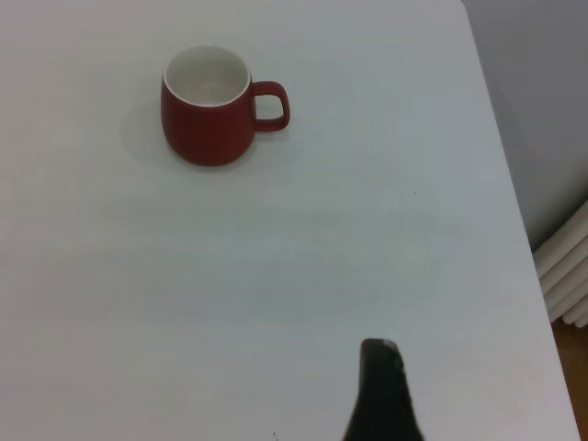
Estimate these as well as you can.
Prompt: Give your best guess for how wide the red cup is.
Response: 101mm

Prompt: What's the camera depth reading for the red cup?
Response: 485mm

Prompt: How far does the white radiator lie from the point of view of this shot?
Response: 1118mm

